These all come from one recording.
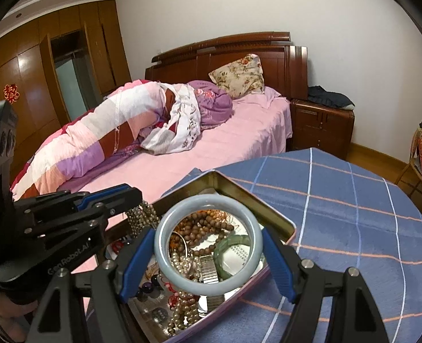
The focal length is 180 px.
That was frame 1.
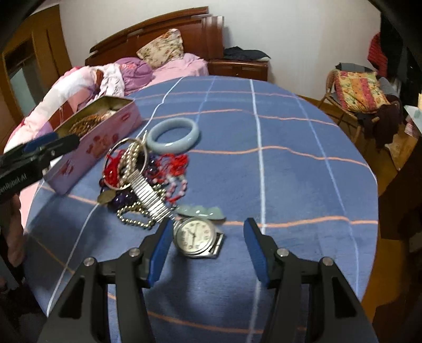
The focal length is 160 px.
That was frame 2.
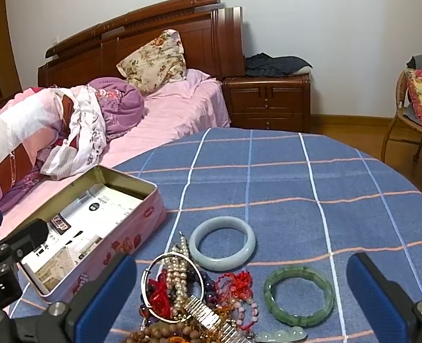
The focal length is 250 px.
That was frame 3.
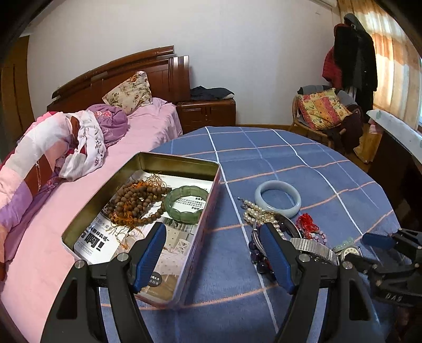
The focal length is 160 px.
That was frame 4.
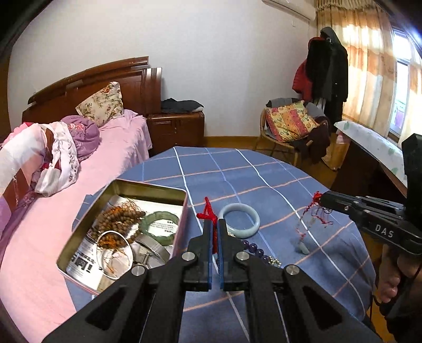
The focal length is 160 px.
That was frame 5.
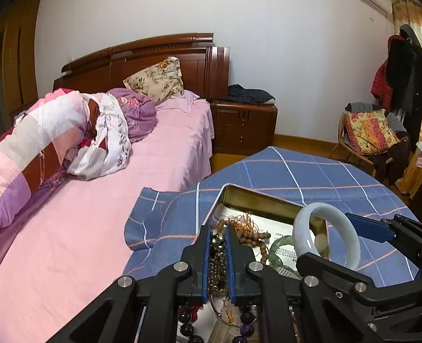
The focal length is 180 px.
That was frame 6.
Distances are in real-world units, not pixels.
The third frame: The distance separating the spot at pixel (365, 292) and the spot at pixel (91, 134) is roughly 967mm.
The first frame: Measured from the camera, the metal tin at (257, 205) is 210mm away.
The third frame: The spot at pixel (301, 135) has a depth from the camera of 440mm.
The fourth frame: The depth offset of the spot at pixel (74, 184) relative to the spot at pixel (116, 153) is -186mm.
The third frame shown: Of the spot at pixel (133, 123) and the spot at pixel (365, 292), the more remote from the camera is the spot at pixel (133, 123).
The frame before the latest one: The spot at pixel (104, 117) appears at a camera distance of 1045mm.
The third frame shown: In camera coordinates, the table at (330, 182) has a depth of 324mm.
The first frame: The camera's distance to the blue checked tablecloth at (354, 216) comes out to 192mm.
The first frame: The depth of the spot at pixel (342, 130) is 1024mm.
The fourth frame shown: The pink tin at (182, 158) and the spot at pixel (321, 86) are 1565mm apart.
